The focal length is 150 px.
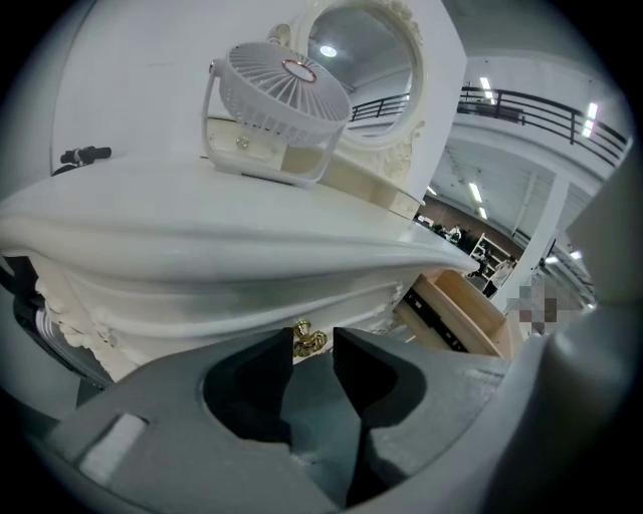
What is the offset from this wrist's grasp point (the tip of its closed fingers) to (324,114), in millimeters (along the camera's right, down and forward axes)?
(-3, -185, 2)

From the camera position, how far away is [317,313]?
125 millimetres

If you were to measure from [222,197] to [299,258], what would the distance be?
0.076m

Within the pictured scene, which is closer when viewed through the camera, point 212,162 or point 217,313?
point 217,313

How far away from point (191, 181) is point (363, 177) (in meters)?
0.467

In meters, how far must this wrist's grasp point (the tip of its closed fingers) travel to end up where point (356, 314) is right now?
0.059

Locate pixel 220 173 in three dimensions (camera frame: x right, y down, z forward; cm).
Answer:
(-9.3, -7.7, 11.8)

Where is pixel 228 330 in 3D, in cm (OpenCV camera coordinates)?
(-5.4, 4.5, 7.7)

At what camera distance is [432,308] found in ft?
0.688

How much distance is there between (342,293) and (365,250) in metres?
0.054

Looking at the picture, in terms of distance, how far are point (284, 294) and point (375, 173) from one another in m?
0.437

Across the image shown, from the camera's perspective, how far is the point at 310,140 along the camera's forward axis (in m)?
0.133

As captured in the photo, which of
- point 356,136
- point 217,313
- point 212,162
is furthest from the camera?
point 356,136

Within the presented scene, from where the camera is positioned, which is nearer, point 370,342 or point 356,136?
point 370,342

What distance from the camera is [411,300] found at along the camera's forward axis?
0.241 metres

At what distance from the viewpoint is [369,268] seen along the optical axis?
3.63 inches

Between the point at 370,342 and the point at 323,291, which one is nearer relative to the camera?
the point at 370,342

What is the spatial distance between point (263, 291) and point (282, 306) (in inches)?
1.35

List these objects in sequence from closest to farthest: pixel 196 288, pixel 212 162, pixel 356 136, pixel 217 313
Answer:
1. pixel 196 288
2. pixel 217 313
3. pixel 212 162
4. pixel 356 136

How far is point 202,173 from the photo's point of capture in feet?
0.342

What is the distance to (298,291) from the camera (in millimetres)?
109

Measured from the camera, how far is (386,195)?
0.491 metres

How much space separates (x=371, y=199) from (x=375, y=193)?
1.06 inches

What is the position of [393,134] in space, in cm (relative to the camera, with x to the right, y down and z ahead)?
(27.4, -44.7, 43.9)

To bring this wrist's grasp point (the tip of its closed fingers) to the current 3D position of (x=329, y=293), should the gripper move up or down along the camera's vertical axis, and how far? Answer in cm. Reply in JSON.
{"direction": "up", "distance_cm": 2.2}

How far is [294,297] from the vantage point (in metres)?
0.110

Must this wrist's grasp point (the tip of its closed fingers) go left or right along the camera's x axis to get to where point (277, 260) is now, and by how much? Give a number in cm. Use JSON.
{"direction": "left", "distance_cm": 2.3}
